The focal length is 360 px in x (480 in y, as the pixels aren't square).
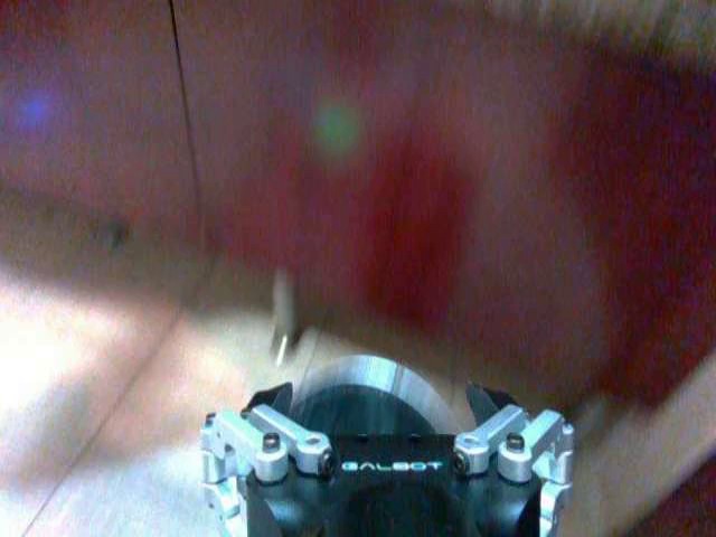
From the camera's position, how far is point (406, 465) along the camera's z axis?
0.408 feet

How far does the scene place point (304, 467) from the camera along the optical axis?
4.78 inches

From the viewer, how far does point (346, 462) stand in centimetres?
12.6

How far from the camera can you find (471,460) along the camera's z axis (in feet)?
0.395

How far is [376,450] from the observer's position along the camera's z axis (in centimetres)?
13.1
